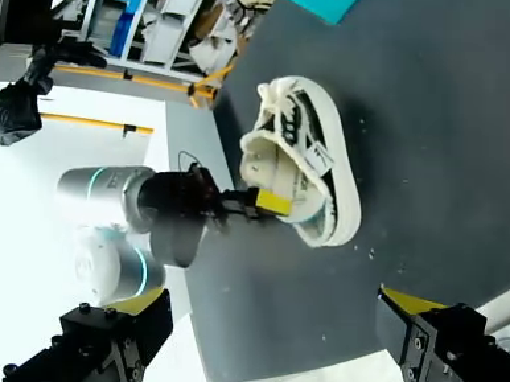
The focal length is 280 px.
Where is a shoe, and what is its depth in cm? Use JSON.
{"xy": [324, 218], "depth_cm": 30.7}
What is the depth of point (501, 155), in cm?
19.1
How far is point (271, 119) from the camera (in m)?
0.341
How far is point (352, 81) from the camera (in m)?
0.347
